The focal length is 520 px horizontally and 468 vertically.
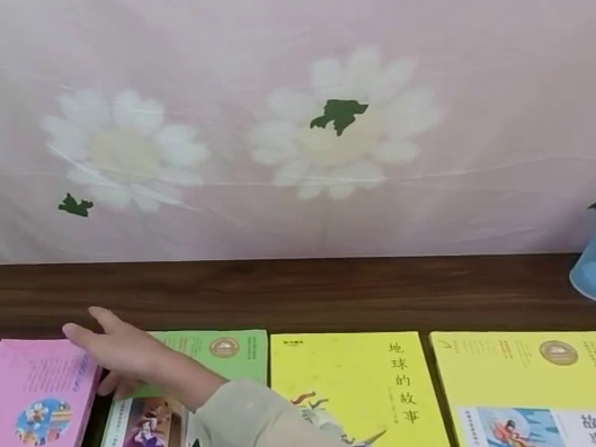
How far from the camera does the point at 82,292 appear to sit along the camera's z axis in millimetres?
682

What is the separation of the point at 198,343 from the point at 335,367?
15.6 centimetres

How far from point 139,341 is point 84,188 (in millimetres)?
256

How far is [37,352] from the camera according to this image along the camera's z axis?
1.730 ft

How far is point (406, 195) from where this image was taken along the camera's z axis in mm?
637

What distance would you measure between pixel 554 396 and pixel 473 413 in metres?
0.077

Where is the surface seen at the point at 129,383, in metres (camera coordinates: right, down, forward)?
(-0.175, 0.187, 0.509)

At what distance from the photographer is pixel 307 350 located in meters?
0.590

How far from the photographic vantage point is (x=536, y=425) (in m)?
0.523

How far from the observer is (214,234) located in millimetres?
681

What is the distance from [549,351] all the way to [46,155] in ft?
1.964

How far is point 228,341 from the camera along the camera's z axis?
23.02 inches

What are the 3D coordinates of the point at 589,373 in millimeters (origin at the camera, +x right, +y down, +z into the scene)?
(284, 169, 568)

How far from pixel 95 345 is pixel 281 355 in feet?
0.730

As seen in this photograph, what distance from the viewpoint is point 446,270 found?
736 millimetres

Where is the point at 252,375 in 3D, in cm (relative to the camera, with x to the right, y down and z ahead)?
(-4.8, 18.3, 54.9)

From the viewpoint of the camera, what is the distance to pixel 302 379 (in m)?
0.557

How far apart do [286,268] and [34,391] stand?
0.384 meters
